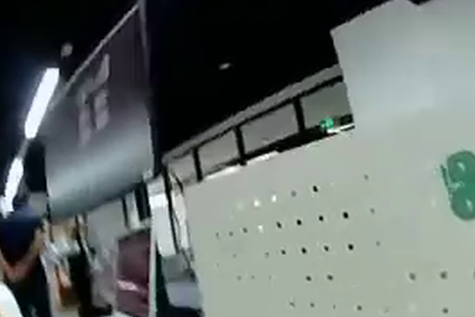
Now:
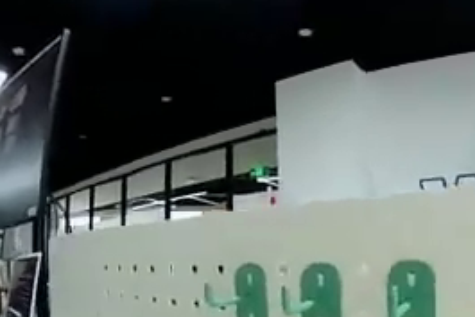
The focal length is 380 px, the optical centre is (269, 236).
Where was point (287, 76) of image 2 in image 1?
[341, 22]
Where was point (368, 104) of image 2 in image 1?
[428, 37]
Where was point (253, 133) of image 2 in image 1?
[317, 84]
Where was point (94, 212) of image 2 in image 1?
[171, 190]
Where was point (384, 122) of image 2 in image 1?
[447, 52]
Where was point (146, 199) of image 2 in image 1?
[219, 167]
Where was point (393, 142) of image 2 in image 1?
[460, 70]
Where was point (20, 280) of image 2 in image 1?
[128, 254]
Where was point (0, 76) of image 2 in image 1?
[54, 73]
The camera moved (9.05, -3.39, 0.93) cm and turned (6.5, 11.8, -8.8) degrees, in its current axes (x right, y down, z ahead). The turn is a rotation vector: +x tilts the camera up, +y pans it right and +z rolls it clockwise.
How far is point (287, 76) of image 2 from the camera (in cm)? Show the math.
Match in image 1: (341, 22)
Lens distortion: too large to triangulate
Depth by eye: about 307.1 cm
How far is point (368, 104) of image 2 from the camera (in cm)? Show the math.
Match in image 1: (428, 37)
Lens distortion: too large to triangulate
Depth by eye: about 276.0 cm
